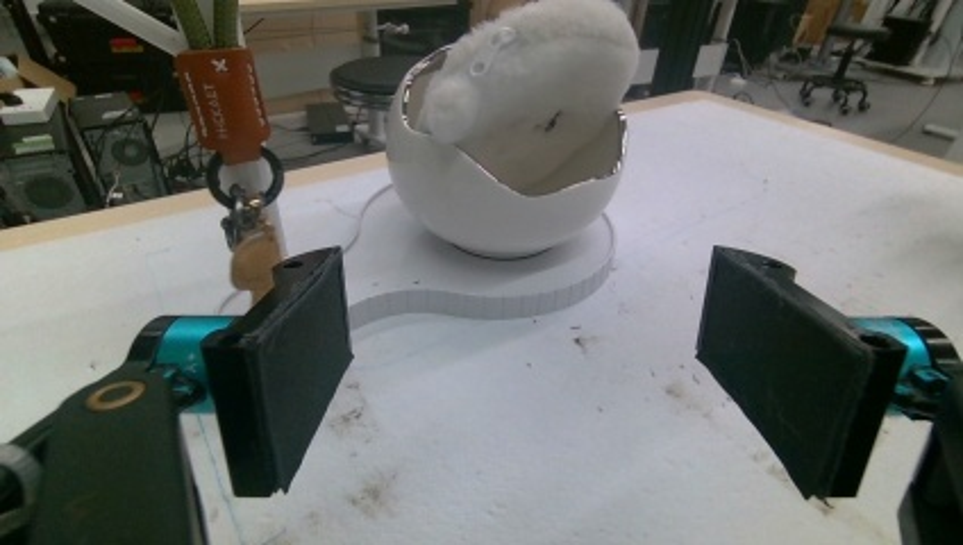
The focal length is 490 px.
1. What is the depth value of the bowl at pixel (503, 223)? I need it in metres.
roughly 0.249 metres
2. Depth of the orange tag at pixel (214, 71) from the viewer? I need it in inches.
roughly 6.7 inches
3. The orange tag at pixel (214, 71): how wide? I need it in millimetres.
roughly 25 millimetres
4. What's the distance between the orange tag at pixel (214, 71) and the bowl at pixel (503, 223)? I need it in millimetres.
roughly 138 millimetres
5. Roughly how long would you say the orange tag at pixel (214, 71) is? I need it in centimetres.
roughly 4.1 centimetres
